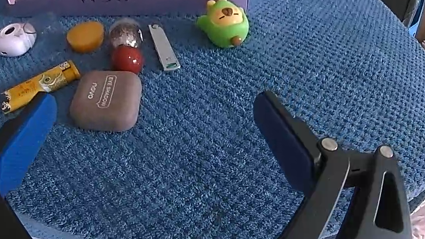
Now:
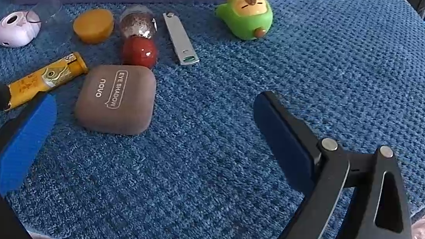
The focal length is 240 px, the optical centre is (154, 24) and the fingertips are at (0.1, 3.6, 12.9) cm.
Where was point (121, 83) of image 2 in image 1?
[110, 86]
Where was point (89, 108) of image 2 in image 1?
[82, 108]
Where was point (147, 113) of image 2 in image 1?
[134, 113]
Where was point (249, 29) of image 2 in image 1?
[226, 37]
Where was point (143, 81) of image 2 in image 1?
[130, 85]
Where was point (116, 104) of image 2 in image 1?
[106, 104]
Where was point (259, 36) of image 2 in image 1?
[236, 44]
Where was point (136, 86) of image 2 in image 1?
[124, 89]
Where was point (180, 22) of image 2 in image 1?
[163, 32]
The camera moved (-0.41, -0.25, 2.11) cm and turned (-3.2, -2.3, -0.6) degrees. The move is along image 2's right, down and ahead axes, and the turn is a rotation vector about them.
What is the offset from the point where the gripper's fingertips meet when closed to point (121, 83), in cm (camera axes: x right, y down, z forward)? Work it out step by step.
Same point in image 1: (110, 86)
Lens distortion: too large to triangulate
Estimated depth ≈ 14.7 cm
Right of the camera = (x - centre x) · depth / focal length = (121 - 154) · 14.7 / 240 = -2.0 cm
Down from the camera = (y - centre y) · depth / focal length = (83 - 24) · 14.7 / 240 = 3.6 cm
Offset = (right, down, depth) - fingertips = (-2.0, 3.6, 14.7) - (0.1, 3.6, 12.9) = (-2.1, 0.0, 1.8) cm
Is that point where the fingertips would close? no
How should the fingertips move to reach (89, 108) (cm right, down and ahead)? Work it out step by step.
Same point in image 1: (82, 108)
Lens distortion: significant, but it mostly cancels in the depth
Without the rotation = (82, 108) rotated by (3.2, 2.3, 0.6) degrees = (93, 92)
Disparity in y = 92 - 108 = -16 px
Pixels from centre = 92 - 24 = 68 px
Depth = (focal length · move down - pixels from centre · move ahead) / disparity = (240 · (-0.25) - 68 · 2.11) / (-16) = (-60 - 143.48) / (-16) = -203.48 / (-16) = 12.7 cm
Right of the camera ≈ -3.7 cm
Down from the camera ≈ 4.7 cm
Offset = (right, down, depth) - fingertips = (-3.7, 4.7, 12.7) - (0.1, 3.6, 12.9) = (-3.8, 1.1, -0.2) cm
Is that point where the fingertips would close? maybe
